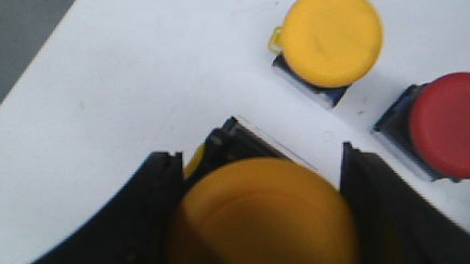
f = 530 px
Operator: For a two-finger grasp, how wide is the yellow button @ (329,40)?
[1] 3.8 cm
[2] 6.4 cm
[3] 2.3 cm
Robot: 1
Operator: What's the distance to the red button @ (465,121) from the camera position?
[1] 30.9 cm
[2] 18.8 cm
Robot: 2
